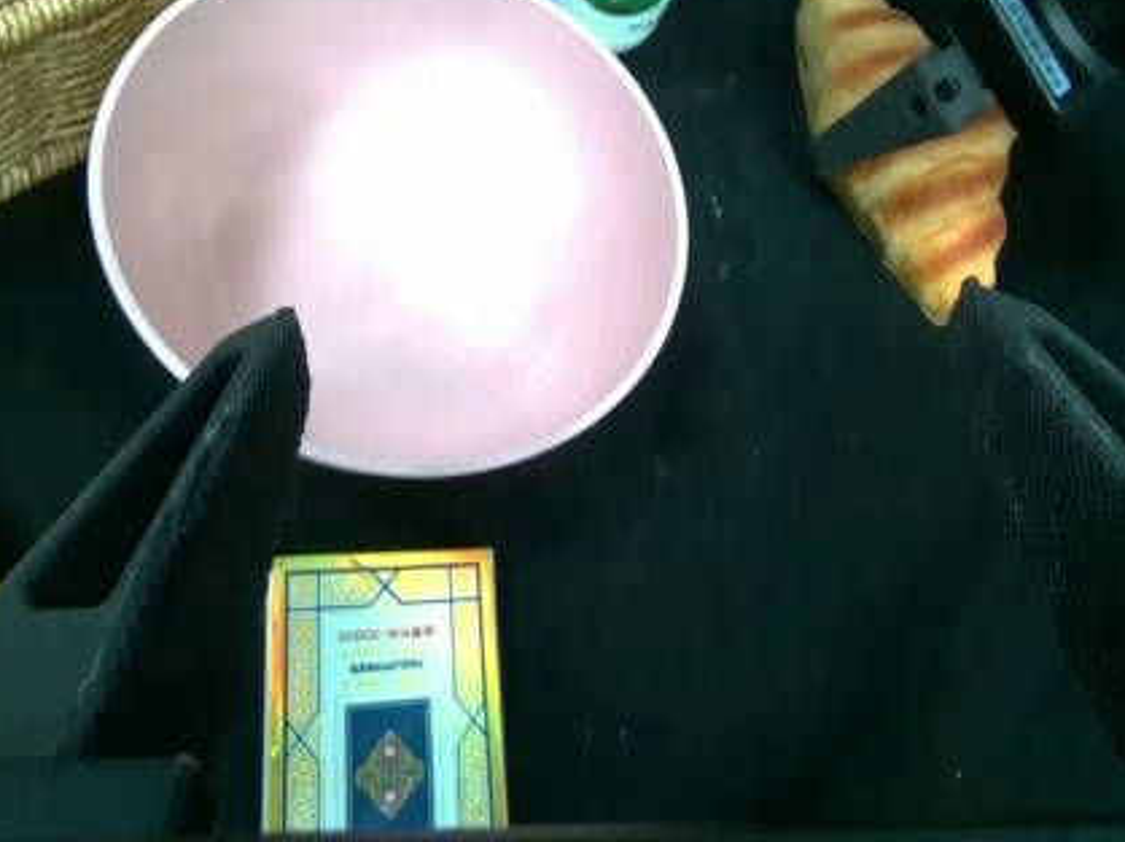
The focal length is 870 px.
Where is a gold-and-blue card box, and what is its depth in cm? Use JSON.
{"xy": [386, 681], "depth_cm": 22.6}
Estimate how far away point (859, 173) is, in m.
0.330
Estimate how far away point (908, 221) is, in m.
0.329
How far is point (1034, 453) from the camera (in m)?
0.097
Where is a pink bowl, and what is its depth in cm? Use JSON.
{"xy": [386, 160], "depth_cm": 27.9}
